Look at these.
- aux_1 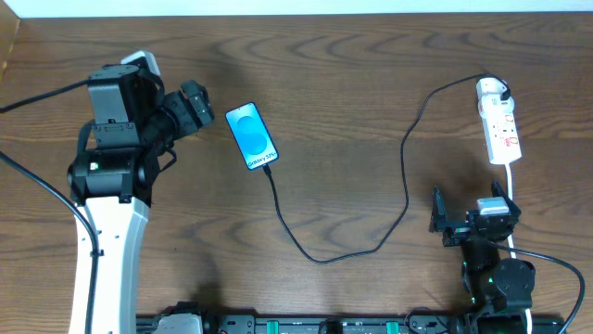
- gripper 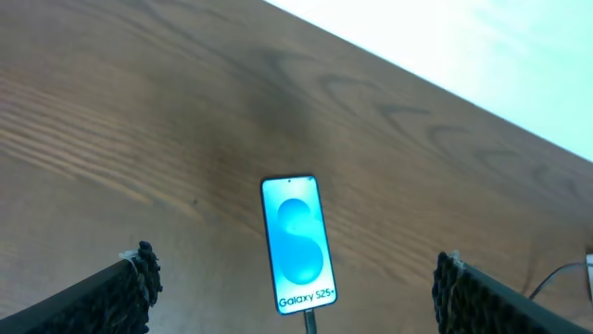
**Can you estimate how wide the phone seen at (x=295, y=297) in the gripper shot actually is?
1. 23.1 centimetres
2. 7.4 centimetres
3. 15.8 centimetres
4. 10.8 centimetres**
2

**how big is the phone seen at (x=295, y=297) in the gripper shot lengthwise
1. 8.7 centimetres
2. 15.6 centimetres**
2

